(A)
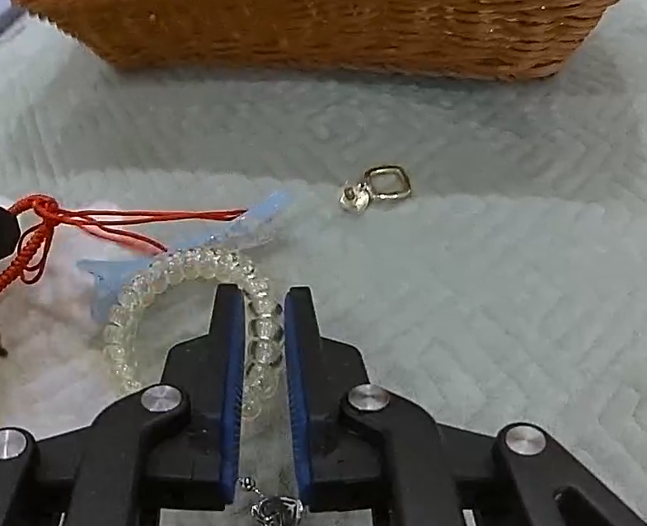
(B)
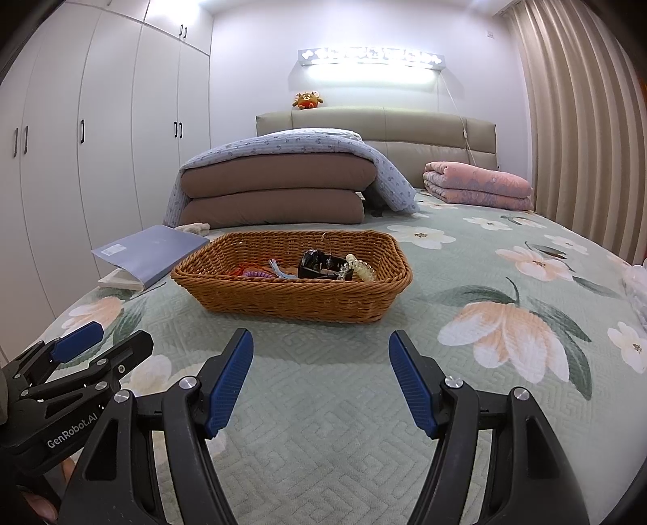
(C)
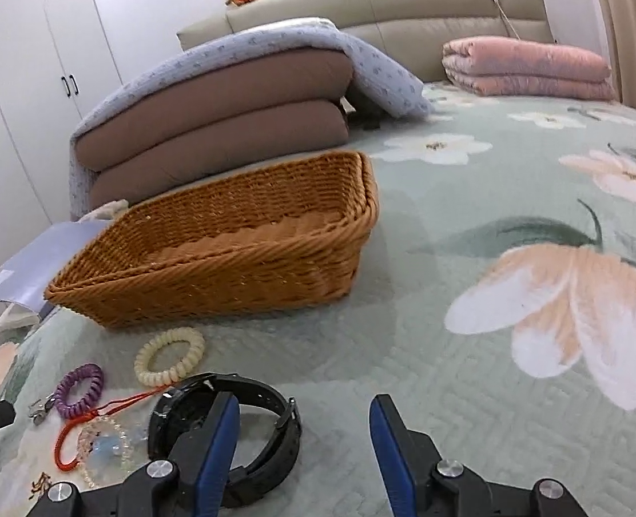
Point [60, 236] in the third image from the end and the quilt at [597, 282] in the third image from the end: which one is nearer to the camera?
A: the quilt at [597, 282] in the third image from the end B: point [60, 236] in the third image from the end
A
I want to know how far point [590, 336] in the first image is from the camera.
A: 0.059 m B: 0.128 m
B
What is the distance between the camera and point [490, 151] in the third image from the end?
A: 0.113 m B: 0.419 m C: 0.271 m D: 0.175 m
D
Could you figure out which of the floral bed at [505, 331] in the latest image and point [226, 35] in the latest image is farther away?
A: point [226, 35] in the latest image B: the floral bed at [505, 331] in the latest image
A
